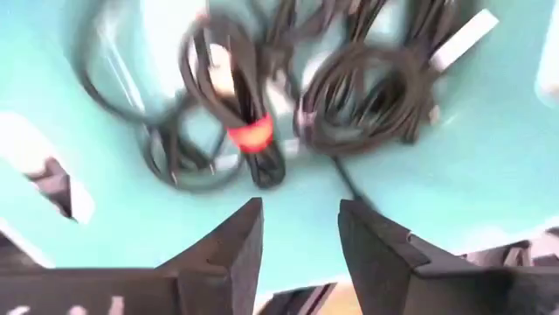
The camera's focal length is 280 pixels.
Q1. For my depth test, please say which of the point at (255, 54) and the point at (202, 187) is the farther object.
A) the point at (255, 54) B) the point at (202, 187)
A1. B

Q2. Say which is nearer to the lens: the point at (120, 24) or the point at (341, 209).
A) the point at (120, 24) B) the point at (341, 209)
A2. B

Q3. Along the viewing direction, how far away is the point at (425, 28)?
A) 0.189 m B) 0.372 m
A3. A

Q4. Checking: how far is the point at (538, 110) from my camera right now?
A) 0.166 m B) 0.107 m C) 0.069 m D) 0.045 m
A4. A

